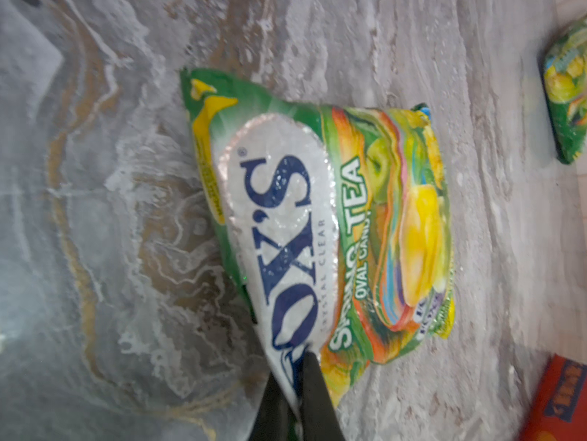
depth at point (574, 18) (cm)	36.0
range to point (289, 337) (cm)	7.6
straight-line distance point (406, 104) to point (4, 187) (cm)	19.9
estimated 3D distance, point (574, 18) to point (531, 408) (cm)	50.1
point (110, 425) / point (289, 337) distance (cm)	6.7
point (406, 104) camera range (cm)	17.0
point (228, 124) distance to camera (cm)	6.7
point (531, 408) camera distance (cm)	29.1
